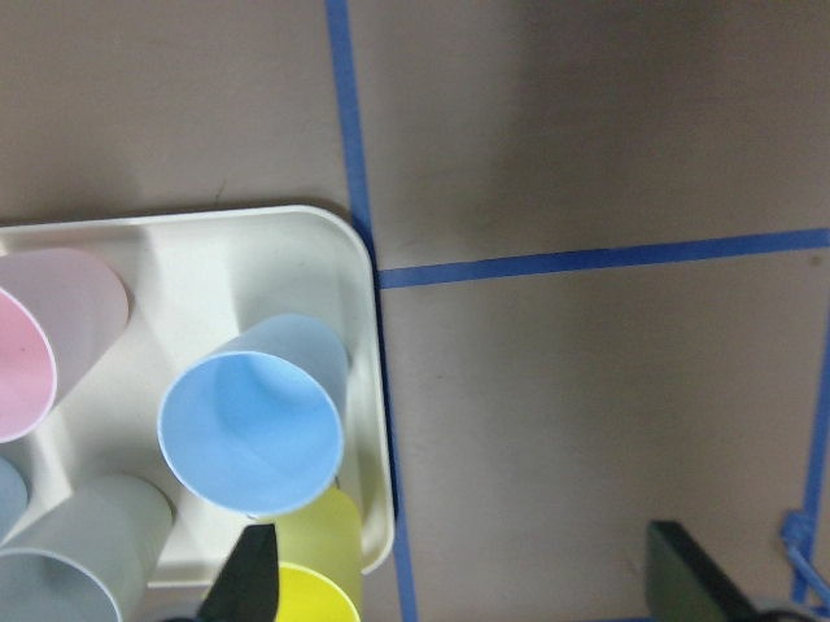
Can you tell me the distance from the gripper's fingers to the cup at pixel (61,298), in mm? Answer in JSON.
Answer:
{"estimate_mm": 205}
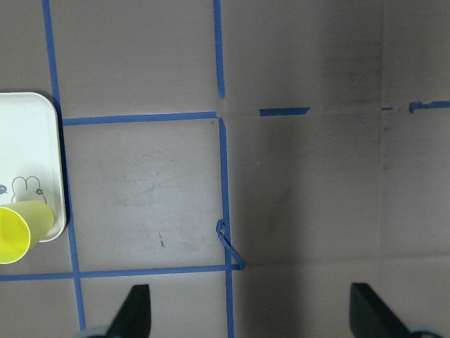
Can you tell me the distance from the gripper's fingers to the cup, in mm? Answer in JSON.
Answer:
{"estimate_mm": 372}
